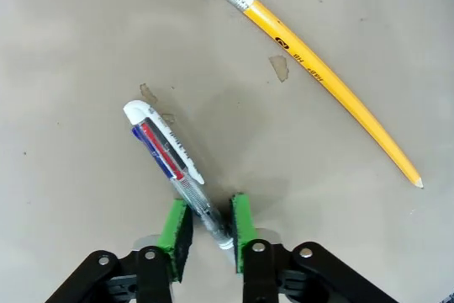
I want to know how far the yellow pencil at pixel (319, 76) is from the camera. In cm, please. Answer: 12.3 centimetres
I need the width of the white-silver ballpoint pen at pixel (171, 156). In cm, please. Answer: 1.3 centimetres
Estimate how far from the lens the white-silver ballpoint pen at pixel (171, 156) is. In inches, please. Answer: 5.3 inches
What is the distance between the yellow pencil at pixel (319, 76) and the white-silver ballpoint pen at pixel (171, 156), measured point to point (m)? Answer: 0.074 metres
